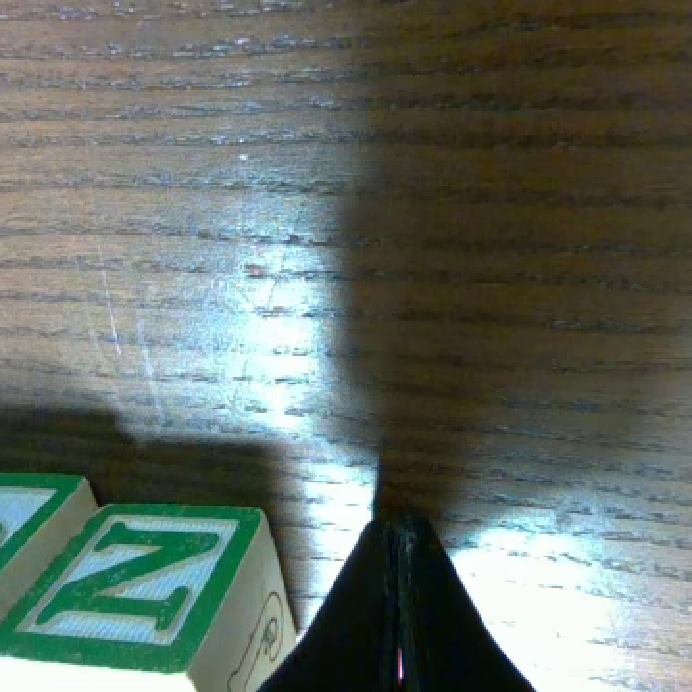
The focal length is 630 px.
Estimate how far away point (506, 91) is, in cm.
6.6
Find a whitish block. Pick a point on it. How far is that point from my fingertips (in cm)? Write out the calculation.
Where the fingertips would meet: pixel (390, 572), depth: about 9.5 cm
Whitish block: pixel (152, 612), depth: about 8.0 cm
Ahead = object depth - fingertip depth = 8.0 - 9.5 = -1.5 cm
Right of the fingertips: about -3.1 cm
Down from the fingertips: about 0.0 cm
Total distance = sqrt(ahead^2 + right^2 + down^2) = sqrt((-1.5)^2 + (-3.1)^2 + 0.0^2) = 3.4 cm
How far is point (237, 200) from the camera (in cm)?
7.6
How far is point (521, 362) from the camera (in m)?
0.079
